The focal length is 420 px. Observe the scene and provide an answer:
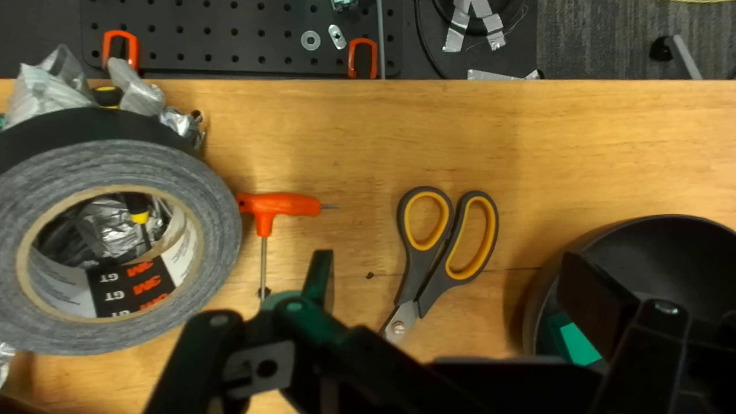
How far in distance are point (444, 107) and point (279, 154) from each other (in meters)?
0.12

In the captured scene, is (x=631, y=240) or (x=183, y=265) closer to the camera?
(x=183, y=265)

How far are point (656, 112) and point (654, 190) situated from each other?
0.198 feet

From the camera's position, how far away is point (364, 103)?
30.5cm

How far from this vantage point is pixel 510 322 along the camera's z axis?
33.0cm

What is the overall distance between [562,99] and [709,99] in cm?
12.3

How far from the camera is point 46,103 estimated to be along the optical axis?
22.5 cm

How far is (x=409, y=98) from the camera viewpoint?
30.9 cm

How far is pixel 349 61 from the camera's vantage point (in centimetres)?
42.0

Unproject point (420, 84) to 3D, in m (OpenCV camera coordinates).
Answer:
(0.037, -0.092, 0.309)

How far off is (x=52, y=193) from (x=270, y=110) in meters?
0.15

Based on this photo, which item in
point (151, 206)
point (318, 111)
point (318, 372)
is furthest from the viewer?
point (318, 111)

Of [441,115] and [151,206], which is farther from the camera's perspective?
[441,115]

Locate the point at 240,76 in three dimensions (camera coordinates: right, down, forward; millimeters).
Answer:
(-129, -133, 421)

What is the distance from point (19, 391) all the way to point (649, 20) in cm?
170.8

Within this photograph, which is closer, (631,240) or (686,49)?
(631,240)

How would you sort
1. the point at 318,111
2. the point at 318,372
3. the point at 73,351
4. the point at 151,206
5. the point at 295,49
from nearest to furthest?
the point at 318,372, the point at 73,351, the point at 151,206, the point at 318,111, the point at 295,49

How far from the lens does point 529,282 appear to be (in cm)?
32.9

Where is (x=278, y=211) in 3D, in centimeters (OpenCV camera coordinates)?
(-6.3, 0.1, 29.1)

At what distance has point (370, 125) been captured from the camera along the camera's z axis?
30.7cm

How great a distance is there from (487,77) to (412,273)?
0.26 meters

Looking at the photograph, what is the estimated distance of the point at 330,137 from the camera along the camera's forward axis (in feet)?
1.00

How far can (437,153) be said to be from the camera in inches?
12.34
